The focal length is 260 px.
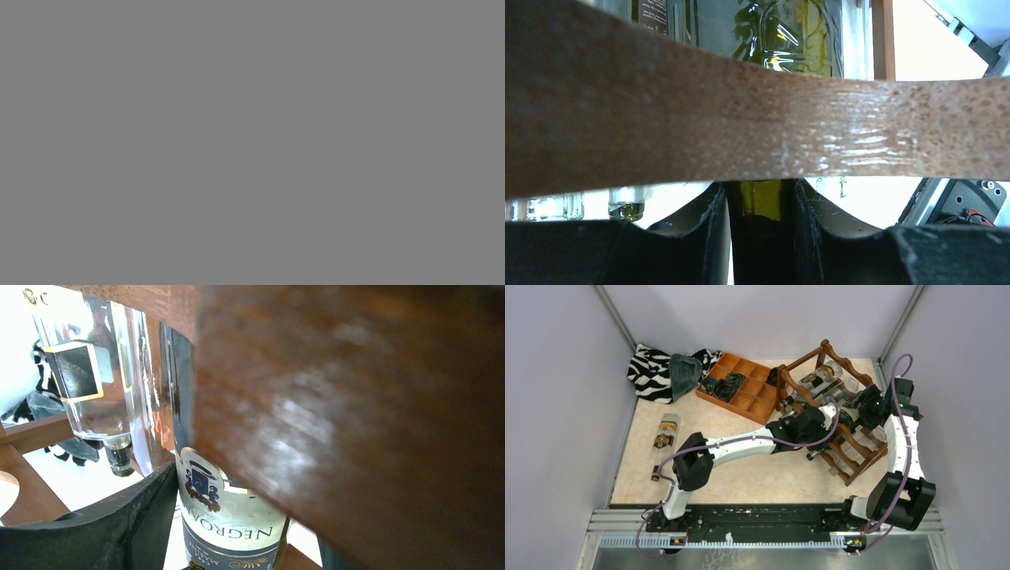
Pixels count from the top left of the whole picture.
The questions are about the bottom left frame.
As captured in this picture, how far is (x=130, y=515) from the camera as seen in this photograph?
3.12 inches

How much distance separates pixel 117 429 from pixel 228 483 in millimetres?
205

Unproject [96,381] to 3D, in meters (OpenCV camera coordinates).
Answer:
(-0.135, -0.041, 0.220)

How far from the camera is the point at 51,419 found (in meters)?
0.292

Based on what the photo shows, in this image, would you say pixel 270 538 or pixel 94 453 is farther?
pixel 94 453

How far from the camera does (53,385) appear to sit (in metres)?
0.605

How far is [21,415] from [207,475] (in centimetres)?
97.9

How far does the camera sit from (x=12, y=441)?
26.0 centimetres

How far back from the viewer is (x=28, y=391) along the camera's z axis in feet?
2.492

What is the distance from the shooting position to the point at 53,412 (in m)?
0.651

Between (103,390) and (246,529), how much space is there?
188 mm

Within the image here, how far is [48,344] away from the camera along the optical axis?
192 mm

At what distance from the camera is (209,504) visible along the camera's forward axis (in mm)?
114

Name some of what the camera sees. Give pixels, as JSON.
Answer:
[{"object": "blurred rail", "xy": [357, 403]}, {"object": "clear bottle", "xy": [88, 373]}]

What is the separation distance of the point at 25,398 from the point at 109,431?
76.5 cm

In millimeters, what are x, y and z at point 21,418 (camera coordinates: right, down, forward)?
(-721, -34, 794)

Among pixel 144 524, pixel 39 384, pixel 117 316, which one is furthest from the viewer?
pixel 39 384

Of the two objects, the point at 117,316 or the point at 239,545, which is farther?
the point at 117,316
